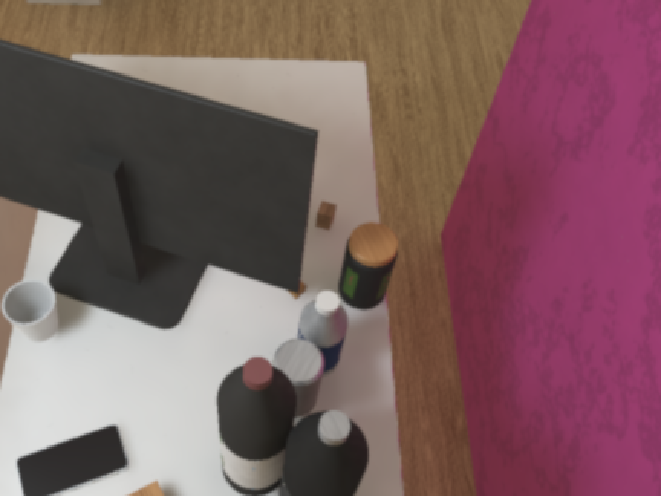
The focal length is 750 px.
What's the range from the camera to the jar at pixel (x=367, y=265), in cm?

About 105.2 centimetres

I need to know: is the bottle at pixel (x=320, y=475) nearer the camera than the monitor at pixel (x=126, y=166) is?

Yes

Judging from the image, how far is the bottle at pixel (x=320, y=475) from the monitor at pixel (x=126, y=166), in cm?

About 45.0 centimetres

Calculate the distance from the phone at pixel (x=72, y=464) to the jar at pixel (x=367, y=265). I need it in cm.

About 48.1 centimetres

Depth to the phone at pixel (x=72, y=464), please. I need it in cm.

About 97.5 centimetres

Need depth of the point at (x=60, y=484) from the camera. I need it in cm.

About 96.0 centimetres

